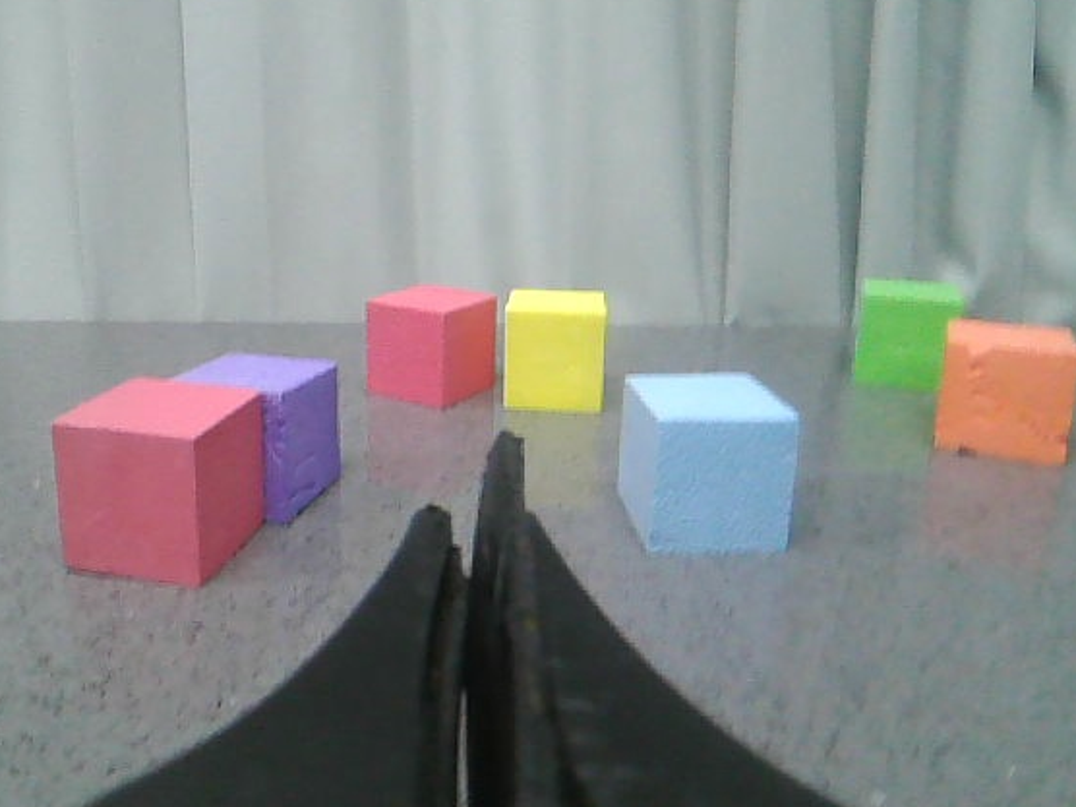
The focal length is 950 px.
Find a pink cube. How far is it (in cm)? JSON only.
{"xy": [430, 331], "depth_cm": 57.1}
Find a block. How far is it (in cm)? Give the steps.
Position in the image: (159, 463)
Opposite edges: (59, 481), (262, 481)
Span in pixels = 262 - 59 = 203 px
True span: about 7.9 cm
Depth = focal length * true span / span in pixels = 950 * 7.9 / 203 = 37.0 cm
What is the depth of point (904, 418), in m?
0.58
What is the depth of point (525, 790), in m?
0.07
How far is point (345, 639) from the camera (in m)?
0.08
